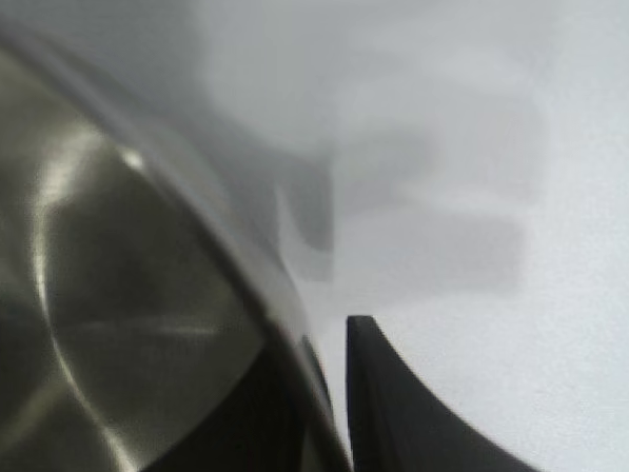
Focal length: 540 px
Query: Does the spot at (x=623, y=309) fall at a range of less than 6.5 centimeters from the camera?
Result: No.
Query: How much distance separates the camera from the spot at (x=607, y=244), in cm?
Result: Around 15.7 centimeters.
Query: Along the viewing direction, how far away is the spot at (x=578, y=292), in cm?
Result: Around 16.0 centimeters.
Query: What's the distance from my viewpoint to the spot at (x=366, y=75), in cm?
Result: Around 15.5 centimeters.
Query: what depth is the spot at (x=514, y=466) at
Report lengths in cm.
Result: Around 6.7 centimeters.
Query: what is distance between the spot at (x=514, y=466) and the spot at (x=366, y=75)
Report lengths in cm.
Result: Around 11.6 centimeters.
